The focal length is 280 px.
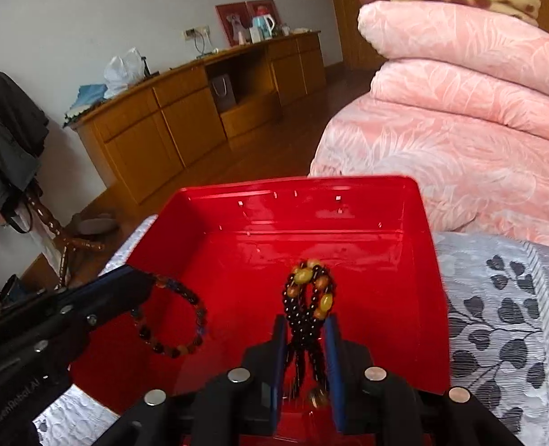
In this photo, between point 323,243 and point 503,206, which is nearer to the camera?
point 323,243

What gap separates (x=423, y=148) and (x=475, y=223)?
193 millimetres

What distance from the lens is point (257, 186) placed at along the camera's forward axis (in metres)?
0.271

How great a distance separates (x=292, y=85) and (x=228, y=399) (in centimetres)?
246.1

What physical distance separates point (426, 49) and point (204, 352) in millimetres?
761

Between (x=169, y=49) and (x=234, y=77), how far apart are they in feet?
1.914

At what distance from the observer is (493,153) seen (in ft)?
1.423

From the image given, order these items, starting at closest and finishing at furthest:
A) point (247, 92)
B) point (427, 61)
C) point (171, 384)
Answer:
point (171, 384) < point (427, 61) < point (247, 92)

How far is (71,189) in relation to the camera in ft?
4.778

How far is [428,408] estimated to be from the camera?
5.8cm

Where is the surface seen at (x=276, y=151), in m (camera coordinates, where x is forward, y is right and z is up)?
(1.615, 0.006, 0.426)

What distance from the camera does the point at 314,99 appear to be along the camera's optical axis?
2339 mm

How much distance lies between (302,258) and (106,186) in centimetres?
184.4

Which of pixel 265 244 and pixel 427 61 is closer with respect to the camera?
pixel 265 244

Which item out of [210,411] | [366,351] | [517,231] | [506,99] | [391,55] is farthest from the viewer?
[391,55]

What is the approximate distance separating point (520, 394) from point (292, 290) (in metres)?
0.187

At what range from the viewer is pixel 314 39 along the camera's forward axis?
7.228 ft

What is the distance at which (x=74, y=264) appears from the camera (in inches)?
51.76

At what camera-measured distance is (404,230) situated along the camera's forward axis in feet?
0.812

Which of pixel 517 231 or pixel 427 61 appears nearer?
pixel 517 231

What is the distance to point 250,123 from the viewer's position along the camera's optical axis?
187.8cm

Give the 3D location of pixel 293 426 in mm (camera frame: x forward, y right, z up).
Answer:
(148, 9, -135)

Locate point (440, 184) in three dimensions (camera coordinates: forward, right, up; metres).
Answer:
(0.496, 0.340, 0.087)
